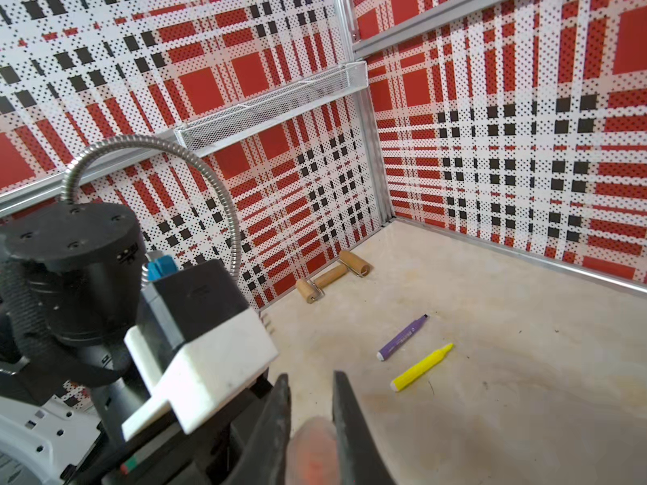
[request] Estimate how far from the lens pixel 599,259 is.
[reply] 52.5cm
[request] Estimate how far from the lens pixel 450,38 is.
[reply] 52.5cm
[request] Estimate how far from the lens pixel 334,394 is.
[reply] 8.4cm
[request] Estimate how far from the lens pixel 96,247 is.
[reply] 12.9cm
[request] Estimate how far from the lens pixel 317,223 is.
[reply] 80.0cm
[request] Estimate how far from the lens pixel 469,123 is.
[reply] 58.2cm
